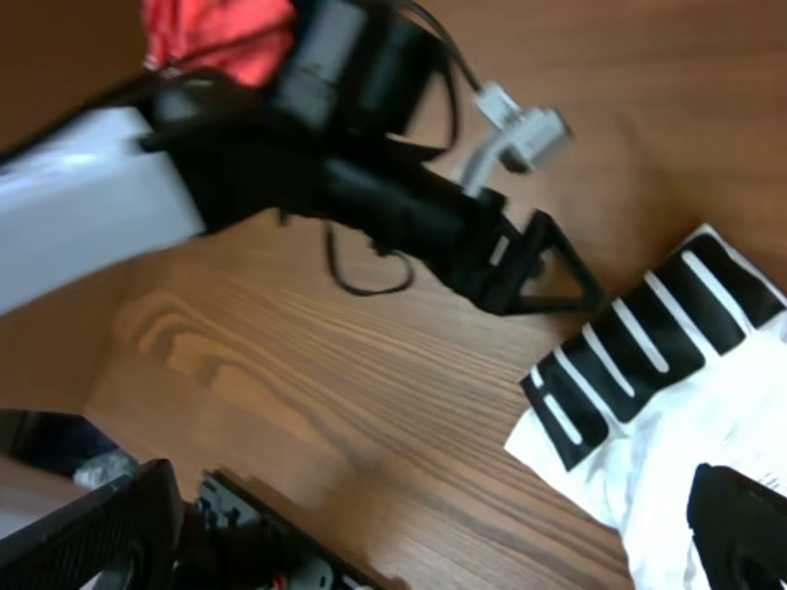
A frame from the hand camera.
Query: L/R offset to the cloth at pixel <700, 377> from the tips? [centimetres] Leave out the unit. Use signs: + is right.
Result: +16.9
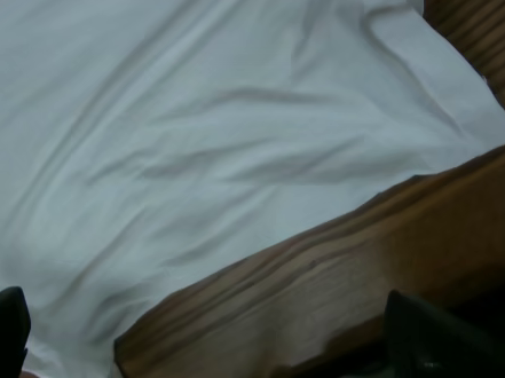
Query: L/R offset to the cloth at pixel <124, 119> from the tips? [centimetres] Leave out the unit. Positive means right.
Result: -7.8
